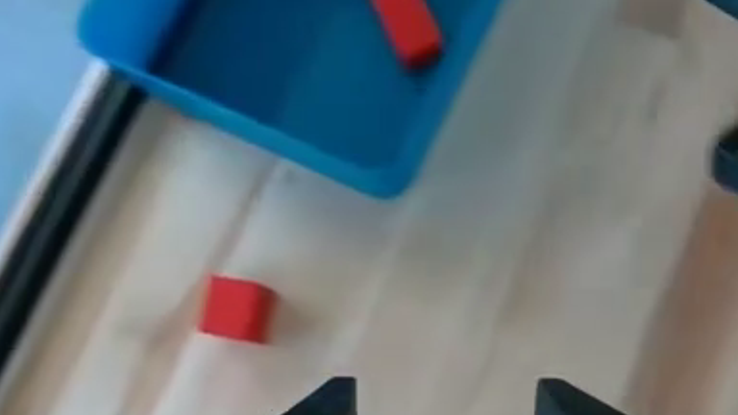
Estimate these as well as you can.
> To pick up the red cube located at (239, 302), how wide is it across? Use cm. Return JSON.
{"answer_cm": 3.3}
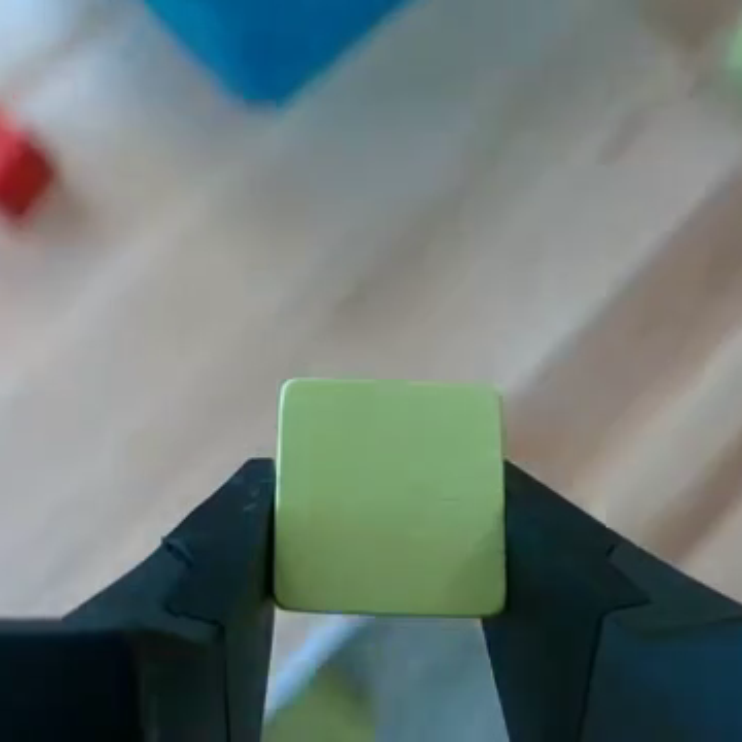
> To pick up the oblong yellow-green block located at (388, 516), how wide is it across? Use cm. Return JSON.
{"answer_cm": 3.0}
